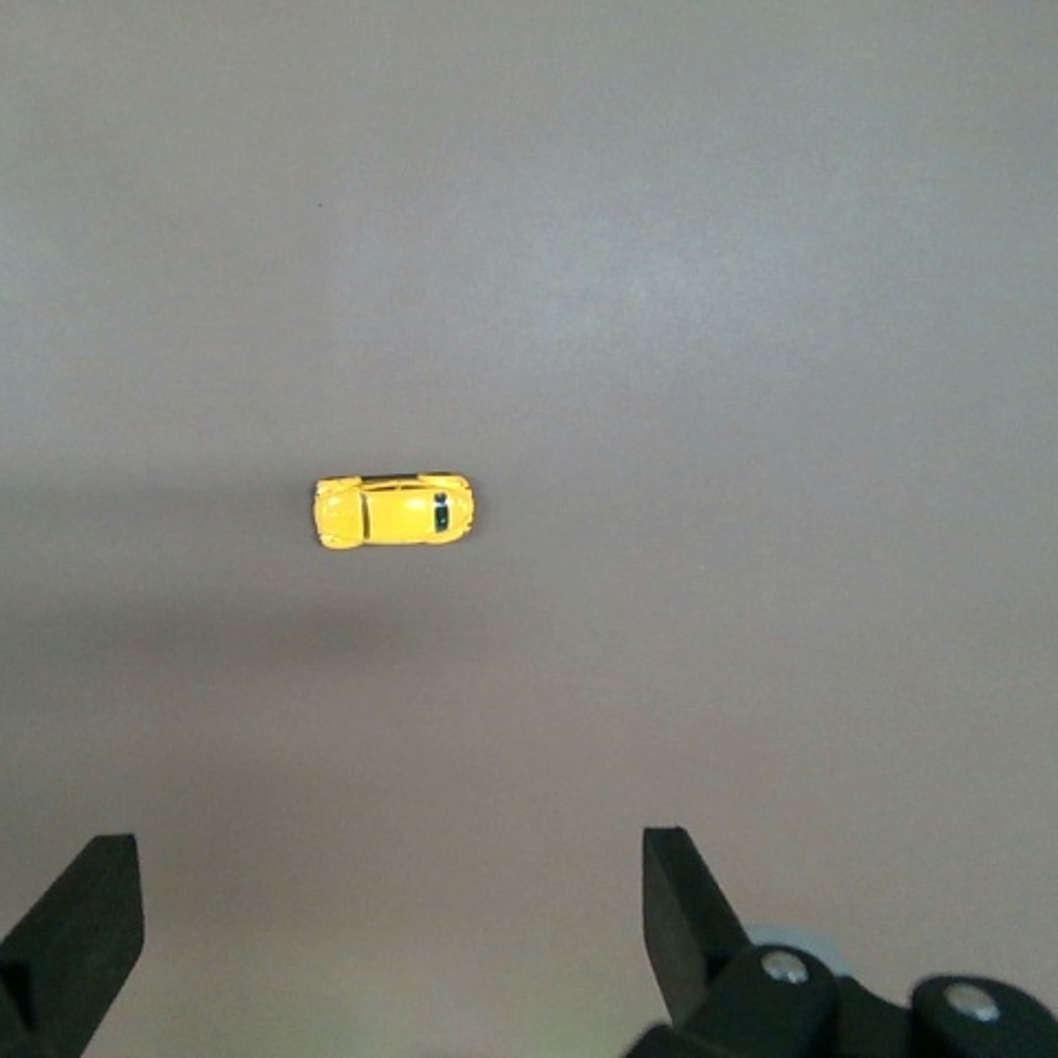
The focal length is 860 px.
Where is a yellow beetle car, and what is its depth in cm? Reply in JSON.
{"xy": [404, 508], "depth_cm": 54.7}
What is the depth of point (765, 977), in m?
0.103
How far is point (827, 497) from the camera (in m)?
0.570
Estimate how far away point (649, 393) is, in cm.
56.3
